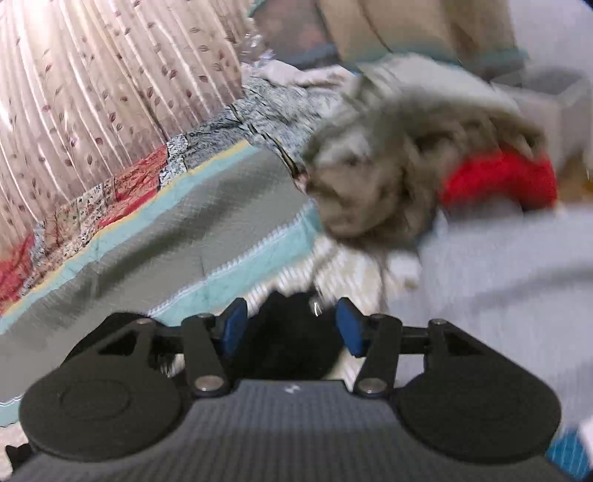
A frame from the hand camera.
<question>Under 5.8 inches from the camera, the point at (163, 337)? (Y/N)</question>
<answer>Y</answer>
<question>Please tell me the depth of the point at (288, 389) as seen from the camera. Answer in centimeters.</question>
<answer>Estimated at 5.5 centimeters.</answer>
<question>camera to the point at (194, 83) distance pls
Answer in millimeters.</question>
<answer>Looks like 1077 millimeters.</answer>
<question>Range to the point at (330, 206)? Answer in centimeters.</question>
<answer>It's 31.7 centimeters away.</answer>
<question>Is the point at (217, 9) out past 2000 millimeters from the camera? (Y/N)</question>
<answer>N</answer>
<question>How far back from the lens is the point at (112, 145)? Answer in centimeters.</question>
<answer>I'd estimate 104.0 centimeters.</answer>
